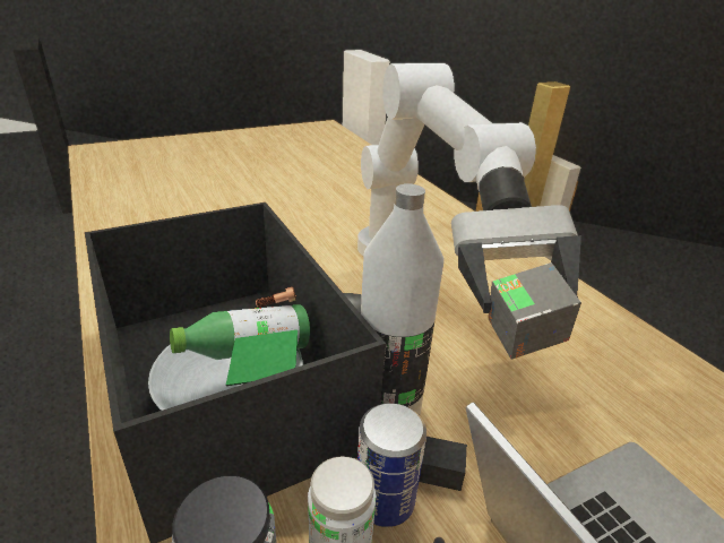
the tile at (261, 356) behind the box at (533, 310) (depth) (centimeters): 7.6
the spot at (671, 308) range from camera (centimeters): 237.3
3D distance between the bottle at (403, 295) and the tile at (261, 356) (centimeters): 17.9
the spot at (681, 494) distance from the box at (533, 310) (centimeters): 29.4
sensor-to-bottle at (403, 295) distance (centimeters): 52.4
the spot at (391, 242) range from camera (centimeters): 51.4
the spot at (511, 214) or the spot at (438, 197) farther away: spot at (438, 197)
